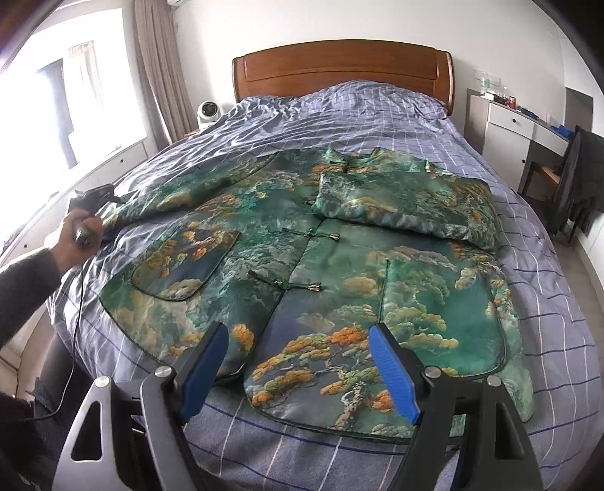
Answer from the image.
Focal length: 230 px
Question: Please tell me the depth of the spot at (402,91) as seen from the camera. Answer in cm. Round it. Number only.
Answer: 106

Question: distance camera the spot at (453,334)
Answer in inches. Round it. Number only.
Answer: 7

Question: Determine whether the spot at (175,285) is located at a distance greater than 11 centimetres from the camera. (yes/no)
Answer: Yes

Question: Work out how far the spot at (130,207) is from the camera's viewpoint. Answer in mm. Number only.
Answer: 414

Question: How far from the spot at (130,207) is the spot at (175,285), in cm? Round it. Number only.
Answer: 31

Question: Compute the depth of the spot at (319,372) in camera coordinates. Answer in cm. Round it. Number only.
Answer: 18

